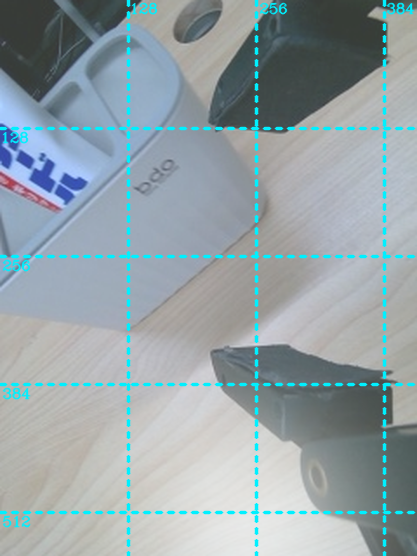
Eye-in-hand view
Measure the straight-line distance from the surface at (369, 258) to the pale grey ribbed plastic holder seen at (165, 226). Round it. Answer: 0.11m
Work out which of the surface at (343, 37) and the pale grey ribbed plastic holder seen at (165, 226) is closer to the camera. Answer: The surface at (343, 37)
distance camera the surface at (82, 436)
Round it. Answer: 0.26m
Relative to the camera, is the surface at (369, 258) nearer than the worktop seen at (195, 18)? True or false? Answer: True
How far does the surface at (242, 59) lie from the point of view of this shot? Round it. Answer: 0.08m
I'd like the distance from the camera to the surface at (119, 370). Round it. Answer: 0.26m
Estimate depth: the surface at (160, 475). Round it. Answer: 0.23m
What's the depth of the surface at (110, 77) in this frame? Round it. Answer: 0.18m
